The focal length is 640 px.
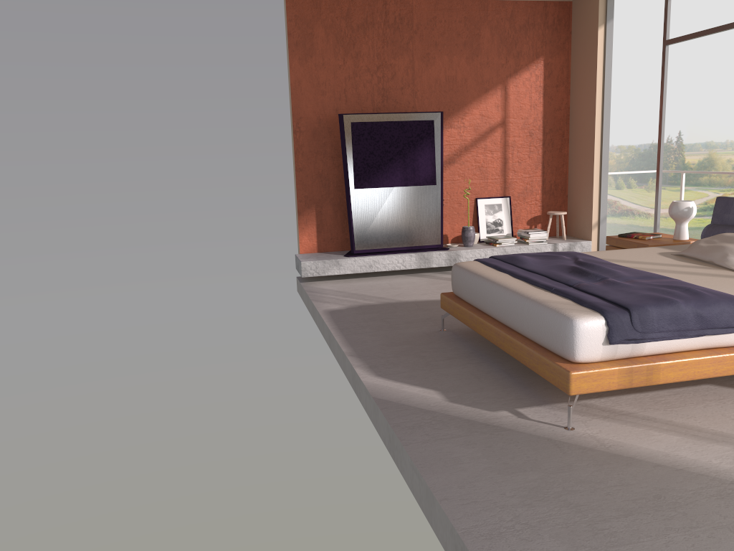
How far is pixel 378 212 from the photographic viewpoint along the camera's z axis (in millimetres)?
7205

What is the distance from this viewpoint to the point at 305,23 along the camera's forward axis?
23.3 ft

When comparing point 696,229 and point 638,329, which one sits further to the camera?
point 696,229

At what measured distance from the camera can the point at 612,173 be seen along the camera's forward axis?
7.63 meters

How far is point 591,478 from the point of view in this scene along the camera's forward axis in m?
2.75

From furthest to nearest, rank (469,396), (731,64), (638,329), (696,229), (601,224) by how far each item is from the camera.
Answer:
(696,229), (731,64), (601,224), (469,396), (638,329)

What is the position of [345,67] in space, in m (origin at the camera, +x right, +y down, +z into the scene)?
(-0.24, -2.38, 7.29)

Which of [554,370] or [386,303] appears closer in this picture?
[554,370]

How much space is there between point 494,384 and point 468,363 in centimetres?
41

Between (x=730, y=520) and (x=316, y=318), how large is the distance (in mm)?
4106

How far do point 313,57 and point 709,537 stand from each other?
20.5ft

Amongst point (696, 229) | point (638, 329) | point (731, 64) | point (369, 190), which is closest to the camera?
point (638, 329)

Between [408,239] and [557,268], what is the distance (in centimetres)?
312

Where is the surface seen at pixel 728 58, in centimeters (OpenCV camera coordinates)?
(1192, -715, 2095)

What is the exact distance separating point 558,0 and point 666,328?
576cm

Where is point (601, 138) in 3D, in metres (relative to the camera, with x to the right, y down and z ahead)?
(2.77, -1.62, 7.51)

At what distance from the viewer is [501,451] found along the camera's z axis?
119 inches

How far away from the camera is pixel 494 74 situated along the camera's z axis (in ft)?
25.2

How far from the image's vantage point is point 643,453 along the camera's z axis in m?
2.96

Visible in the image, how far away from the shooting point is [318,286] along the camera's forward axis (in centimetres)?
698

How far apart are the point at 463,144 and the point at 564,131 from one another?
1.36 meters

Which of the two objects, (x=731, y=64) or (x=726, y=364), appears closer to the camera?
(x=726, y=364)

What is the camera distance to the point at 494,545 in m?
2.31
